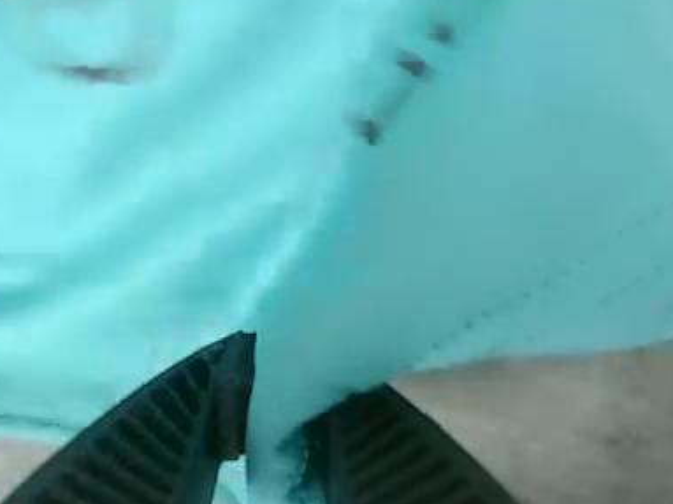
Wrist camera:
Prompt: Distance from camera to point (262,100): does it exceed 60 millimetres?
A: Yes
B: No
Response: A

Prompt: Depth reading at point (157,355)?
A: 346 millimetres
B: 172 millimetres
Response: B

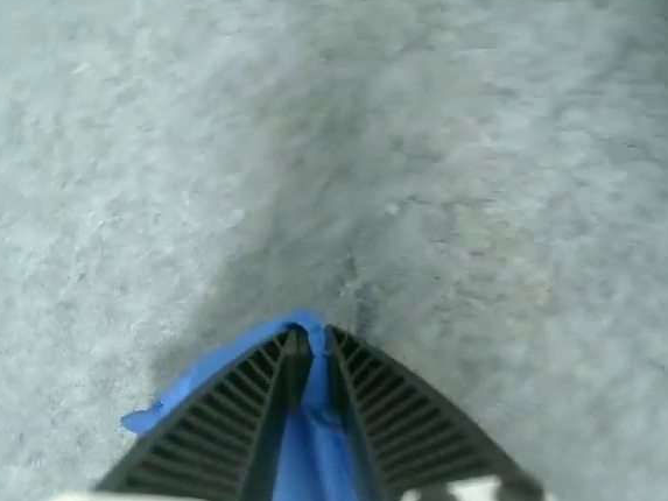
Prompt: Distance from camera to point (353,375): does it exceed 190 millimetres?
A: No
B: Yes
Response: A

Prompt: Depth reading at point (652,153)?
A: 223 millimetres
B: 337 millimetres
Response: A

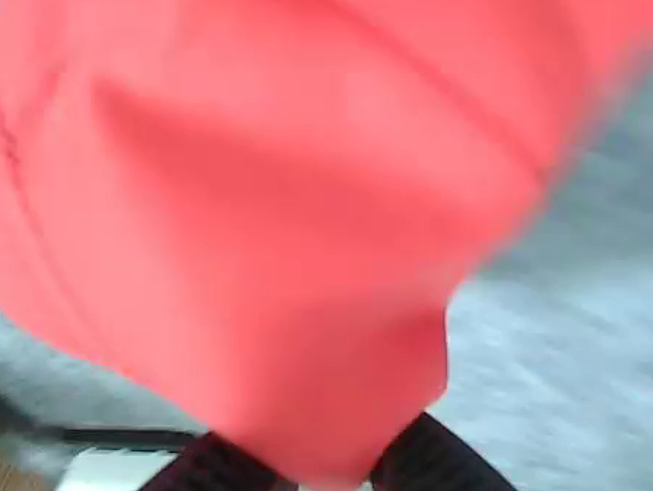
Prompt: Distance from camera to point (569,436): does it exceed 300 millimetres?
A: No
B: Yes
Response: A

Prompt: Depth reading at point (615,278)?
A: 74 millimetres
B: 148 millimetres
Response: B

